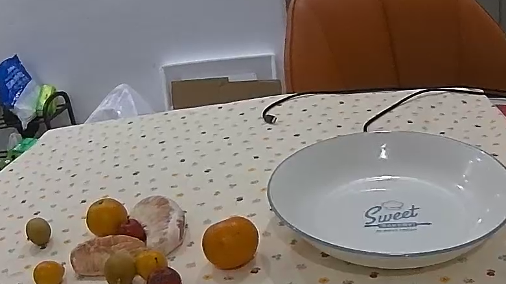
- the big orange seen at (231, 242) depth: 14.1 inches.
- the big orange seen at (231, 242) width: 1.7 inches.
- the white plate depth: 16.4 inches.
